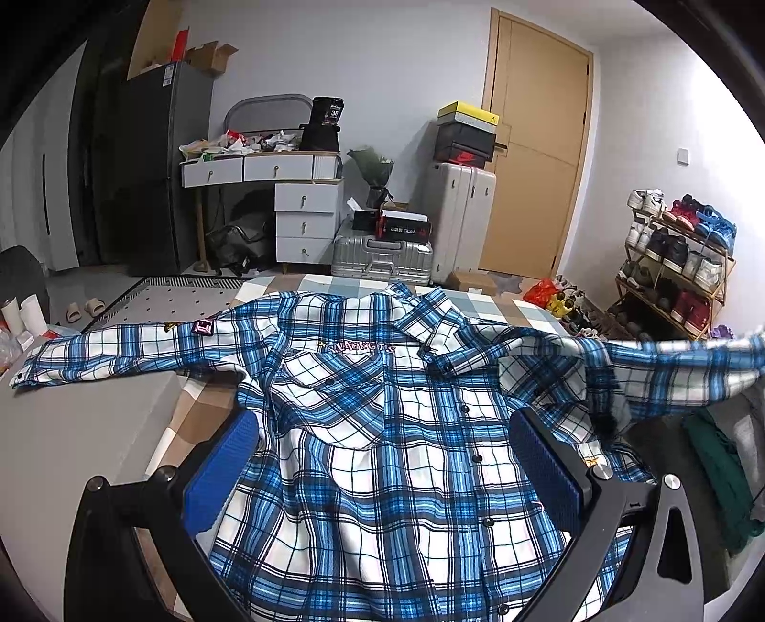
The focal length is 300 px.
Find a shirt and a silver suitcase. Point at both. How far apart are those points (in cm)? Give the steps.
Shirt: pixel (383, 495), depth ≈ 23.6 cm
Silver suitcase: pixel (359, 255), depth ≈ 130.5 cm
Difference across the image ≈ 48.9 cm
Depth difference = 130.5 − 23.6 = 106.9 cm
Straight-line distance = √(difference across the image² + depth difference²) = √(48.9² + 106.9²) = 117.6 cm
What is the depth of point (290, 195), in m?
1.345
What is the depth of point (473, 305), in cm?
62.5
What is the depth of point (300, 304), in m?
0.461
